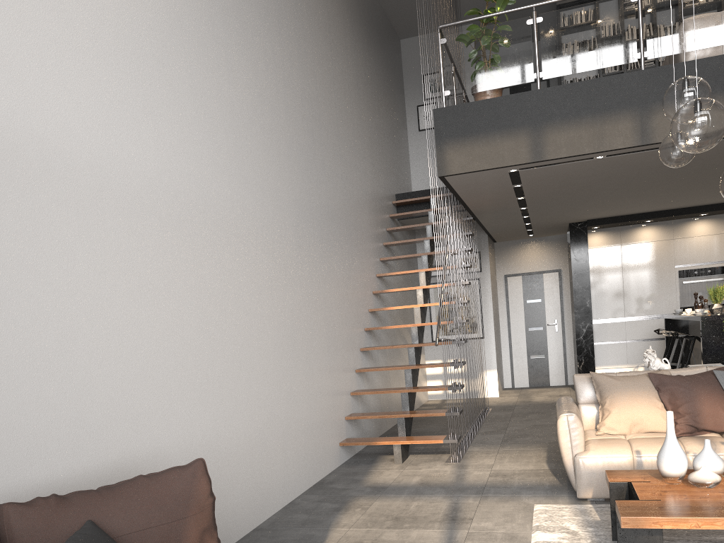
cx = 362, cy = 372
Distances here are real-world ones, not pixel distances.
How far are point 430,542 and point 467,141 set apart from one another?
141 inches

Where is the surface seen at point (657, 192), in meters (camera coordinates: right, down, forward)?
(3.55, -2.16, 7.44)

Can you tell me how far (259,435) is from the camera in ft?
14.9

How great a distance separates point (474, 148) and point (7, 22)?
12.7 feet

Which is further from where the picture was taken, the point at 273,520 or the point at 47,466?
the point at 273,520

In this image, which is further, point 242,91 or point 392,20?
point 392,20

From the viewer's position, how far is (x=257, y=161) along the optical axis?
4761 millimetres

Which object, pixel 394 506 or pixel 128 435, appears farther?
pixel 394 506

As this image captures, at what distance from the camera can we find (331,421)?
19.7 ft

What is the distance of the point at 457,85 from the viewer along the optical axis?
5577 millimetres

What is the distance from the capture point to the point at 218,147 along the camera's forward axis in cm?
420

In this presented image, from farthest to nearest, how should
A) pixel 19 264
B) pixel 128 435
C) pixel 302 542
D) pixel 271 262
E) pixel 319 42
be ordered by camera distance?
pixel 319 42
pixel 271 262
pixel 302 542
pixel 128 435
pixel 19 264

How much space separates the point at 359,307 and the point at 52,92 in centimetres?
453

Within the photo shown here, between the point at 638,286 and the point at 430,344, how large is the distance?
15.1 ft

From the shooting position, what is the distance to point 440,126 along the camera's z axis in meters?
5.58

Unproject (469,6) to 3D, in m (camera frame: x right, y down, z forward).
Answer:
(1.61, -5.45, 9.23)

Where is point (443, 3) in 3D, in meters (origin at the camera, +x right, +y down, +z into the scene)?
(0.92, -4.14, 6.95)

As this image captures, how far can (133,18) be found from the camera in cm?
340

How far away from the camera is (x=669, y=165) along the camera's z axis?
3.37 m

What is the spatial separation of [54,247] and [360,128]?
219 inches

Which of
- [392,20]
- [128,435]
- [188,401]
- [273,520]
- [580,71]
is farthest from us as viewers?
[392,20]

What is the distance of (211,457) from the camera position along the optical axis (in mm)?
3890

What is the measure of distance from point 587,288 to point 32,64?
8338 mm
